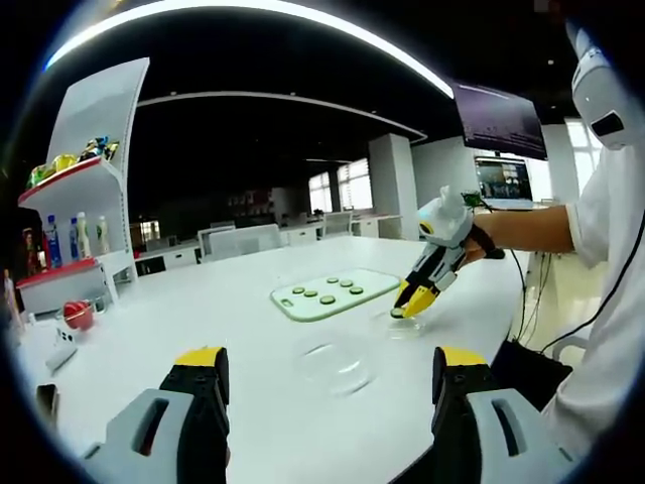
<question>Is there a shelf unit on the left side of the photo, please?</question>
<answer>Yes, there is.</answer>
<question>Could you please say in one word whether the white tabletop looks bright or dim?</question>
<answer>Bright</answer>
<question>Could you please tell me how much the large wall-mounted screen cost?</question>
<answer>I'm sorry, but the screen's price can't be told from this photo.</answer>
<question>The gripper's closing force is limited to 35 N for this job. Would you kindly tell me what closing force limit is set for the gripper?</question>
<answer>The gripper's closing force limit is 35 N.</answer>
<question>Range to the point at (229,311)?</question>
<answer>~0.416 m</answer>
